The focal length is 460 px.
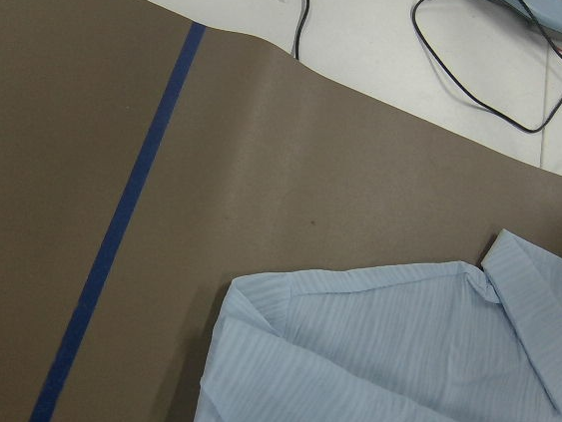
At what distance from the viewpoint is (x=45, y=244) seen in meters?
0.26

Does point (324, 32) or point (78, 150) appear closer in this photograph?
point (78, 150)

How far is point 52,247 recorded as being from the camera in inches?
10.44

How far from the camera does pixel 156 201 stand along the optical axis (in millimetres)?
291

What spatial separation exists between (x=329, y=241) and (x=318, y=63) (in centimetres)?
24.1

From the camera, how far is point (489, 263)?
13.90 inches

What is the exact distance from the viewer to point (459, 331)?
0.33 metres

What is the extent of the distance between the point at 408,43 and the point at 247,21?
19.2 centimetres

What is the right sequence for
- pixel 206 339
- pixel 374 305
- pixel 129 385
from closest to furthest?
pixel 129 385
pixel 206 339
pixel 374 305

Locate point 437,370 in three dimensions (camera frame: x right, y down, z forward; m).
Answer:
(0.107, 0.109, 0.319)

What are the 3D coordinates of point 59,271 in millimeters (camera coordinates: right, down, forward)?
(-127, 35, 263)

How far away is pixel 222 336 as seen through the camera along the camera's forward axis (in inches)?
10.97

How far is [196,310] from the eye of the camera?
0.28m

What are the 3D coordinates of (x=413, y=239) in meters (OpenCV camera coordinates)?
(0.097, 0.021, 0.343)

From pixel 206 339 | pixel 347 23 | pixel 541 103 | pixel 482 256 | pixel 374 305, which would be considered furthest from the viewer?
pixel 541 103

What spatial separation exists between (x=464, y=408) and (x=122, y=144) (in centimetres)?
28.8

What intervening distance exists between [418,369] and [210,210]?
0.578 ft

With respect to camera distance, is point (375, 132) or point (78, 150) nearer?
point (78, 150)

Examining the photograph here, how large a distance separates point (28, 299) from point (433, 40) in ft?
1.65

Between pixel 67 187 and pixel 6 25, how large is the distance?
0.12m

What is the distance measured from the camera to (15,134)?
0.28 meters

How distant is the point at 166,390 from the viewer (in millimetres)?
263

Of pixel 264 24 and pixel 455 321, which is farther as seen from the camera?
pixel 264 24
